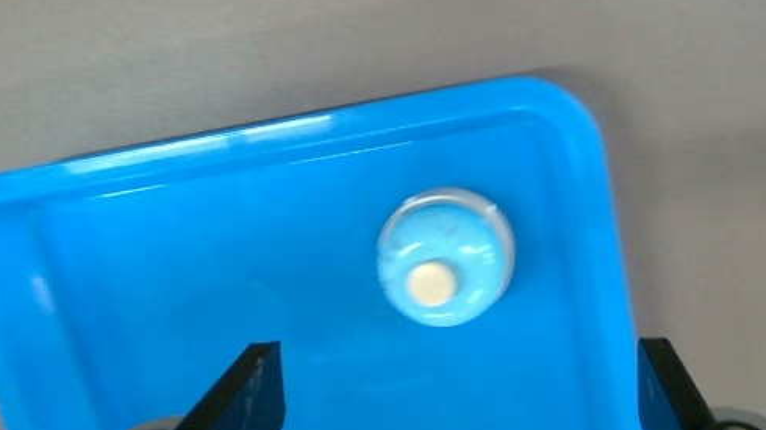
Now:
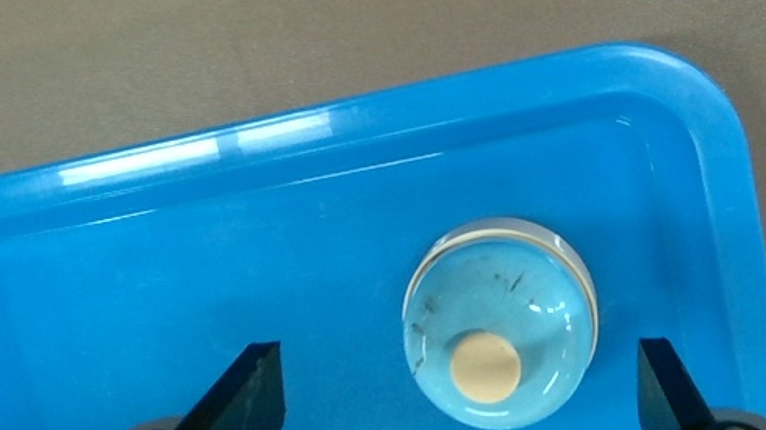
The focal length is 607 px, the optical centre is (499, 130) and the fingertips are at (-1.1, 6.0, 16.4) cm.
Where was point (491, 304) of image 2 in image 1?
[437, 245]
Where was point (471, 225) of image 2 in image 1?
[427, 193]
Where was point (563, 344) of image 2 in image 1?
[486, 271]
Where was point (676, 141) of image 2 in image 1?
[559, 143]
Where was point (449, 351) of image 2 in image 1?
[408, 274]
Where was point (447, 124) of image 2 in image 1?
[411, 127]
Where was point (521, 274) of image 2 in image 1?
[457, 226]
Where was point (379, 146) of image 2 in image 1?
[359, 140]
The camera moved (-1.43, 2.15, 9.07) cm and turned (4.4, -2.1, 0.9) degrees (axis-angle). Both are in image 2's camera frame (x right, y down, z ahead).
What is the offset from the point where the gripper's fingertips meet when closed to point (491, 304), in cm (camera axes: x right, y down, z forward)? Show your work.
In image 1: (437, 245)
Lens distortion: small
Without the rotation = (437, 245) rotated by (-4.4, 2.1, -0.9) degrees = (461, 294)
Shift in x = 461 - 491 = -30 px
Pixels from centre = 461 - 499 = -38 px
Depth = (focal length * move right - pixels from centre * move ahead) / shift = (607 * (-1.43) - (-38) * 9.07) / (-30) = (-868.01 - (-344.66)) / (-30) = -523.35 / (-30) = 17.4 cm
Right of the camera = (x - centre x) * depth / focal length = (491 - 499) * 17.4 / 607 = -0.2 cm
Down from the camera = (y - centre y) * depth / focal length = (304 - 130) * 17.4 / 607 = 5.0 cm
Offset = (right, down, depth) - fingertips = (-0.2, 5.0, 17.4) - (-1.1, 6.0, 16.4) = (0.9, -1.0, 1.0) cm
Between the fingers? maybe
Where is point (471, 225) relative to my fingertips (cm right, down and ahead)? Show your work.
In image 1: (427, 193)
Lens distortion: small
Without the rotation = (427, 193) rotated by (-4.4, 2.1, -0.9) degrees = (450, 241)
Shift in x = 450 - 471 = -21 px
Pixels from centre = 450 - 499 = -49 px
Depth = (focal length * move right - pixels from centre * move ahead) / shift = (607 * (-1.43) - (-49) * 9.07) / (-21) = (-868.01 - (-444.43)) / (-21) = -423.58 / (-21) = 20.2 cm
Right of the camera = (x - centre x) * depth / focal length = (471 - 499) * 20.2 / 607 = -0.9 cm
Down from the camera = (y - centre y) * depth / focal length = (225 - 130) * 20.2 / 607 = 3.2 cm
Offset = (right, down, depth) - fingertips = (-0.9, 3.2, 20.2) - (-1.1, 6.0, 16.4) = (0.2, -2.8, 3.8) cm
Between the fingers? no
